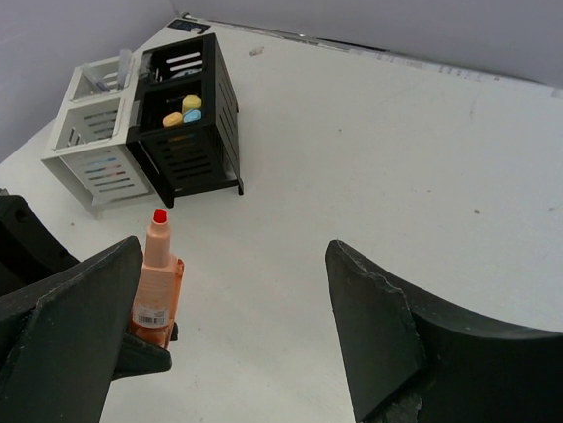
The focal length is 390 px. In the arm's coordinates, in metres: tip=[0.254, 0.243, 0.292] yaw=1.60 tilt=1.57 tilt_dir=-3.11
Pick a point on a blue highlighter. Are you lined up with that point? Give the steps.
Blue highlighter: at (193, 114)
Where the gripper would land if lowered vertically: (308, 404)
Gap right in the picture ≈ -0.091 m
Gap up in the picture ≈ 0.272 m
Picture right, in the arm's axes = (cos(yaw), sin(yaw)) = (cos(1.60), sin(1.60)) = (-0.029, 1.000)
Picture up, in the arm's axes = (-sin(yaw), cos(yaw)) = (-1.000, -0.029)
Move = gap right × picture right + gap up × picture up = -0.091 × (-0.029, 1.000) + 0.272 × (-1.000, -0.029) = (-0.269, -0.099) m
Goal = tip + move = (0.254, 0.243) + (-0.269, -0.099) = (-0.015, 0.144) m
Length of the move = √((-0.269)² + (-0.099)²) = 0.287 m
Lined up (within 0.02 m)? 0.287 ≥ 0.02, so no
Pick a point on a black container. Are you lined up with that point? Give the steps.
Black container: at (188, 158)
Where the gripper would land if lowered vertically: (308, 404)
Gap right in the picture ≈ -0.115 m
Gap up in the picture ≈ 0.261 m
Picture right, in the arm's axes = (cos(yaw), sin(yaw)) = (cos(1.60), sin(1.60)) = (-0.029, 1.000)
Picture up, in the arm's axes = (-sin(yaw), cos(yaw)) = (-1.000, -0.029)
Move = gap right × picture right + gap up × picture up = -0.115 × (-0.029, 1.000) + 0.261 × (-1.000, -0.029) = (-0.258, -0.123) m
Goal = tip + move = (0.254, 0.243) + (-0.258, -0.123) = (-0.004, 0.120) m
Length of the move = √((-0.258)² + (-0.123)²) = 0.286 m
Lined up (within 0.02 m)? 0.286 ≥ 0.02, so no
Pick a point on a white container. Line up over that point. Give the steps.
White container: at (87, 155)
Where the gripper would land if lowered vertically: (308, 404)
Gap right in the picture ≈ -0.227 m
Gap up in the picture ≈ 0.252 m
Picture right, in the arm's axes = (cos(yaw), sin(yaw)) = (cos(1.60), sin(1.60)) = (-0.029, 1.000)
Picture up, in the arm's axes = (-sin(yaw), cos(yaw)) = (-1.000, -0.029)
Move = gap right × picture right + gap up × picture up = -0.227 × (-0.029, 1.000) + 0.252 × (-1.000, -0.029) = (-0.245, -0.234) m
Goal = tip + move = (0.254, 0.243) + (-0.245, -0.234) = (0.009, 0.009) m
Length of the move = √((-0.245)² + (-0.234)²) = 0.339 m
Lined up already (within 0.02 m)? 0.339 ≥ 0.02, so no
